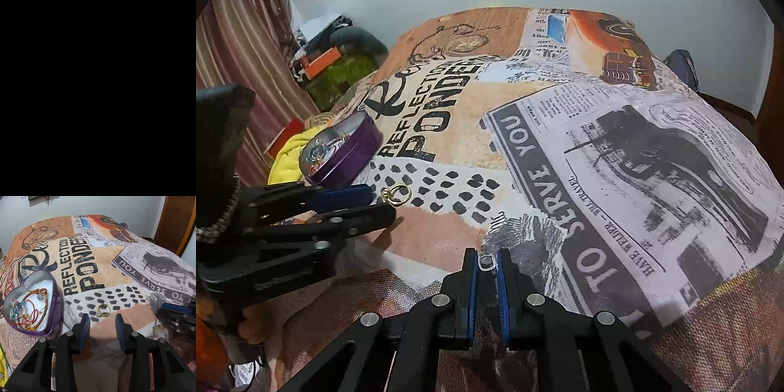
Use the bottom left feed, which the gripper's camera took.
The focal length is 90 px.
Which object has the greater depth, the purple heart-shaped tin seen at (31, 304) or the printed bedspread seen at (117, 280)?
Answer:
printed bedspread
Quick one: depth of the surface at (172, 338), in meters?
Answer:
0.107
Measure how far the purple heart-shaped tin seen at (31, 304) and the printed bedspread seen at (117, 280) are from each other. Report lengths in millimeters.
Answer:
151
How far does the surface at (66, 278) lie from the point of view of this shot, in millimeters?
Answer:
160
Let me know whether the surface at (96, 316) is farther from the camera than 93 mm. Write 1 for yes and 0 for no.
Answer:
1
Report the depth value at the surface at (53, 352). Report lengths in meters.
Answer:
0.064
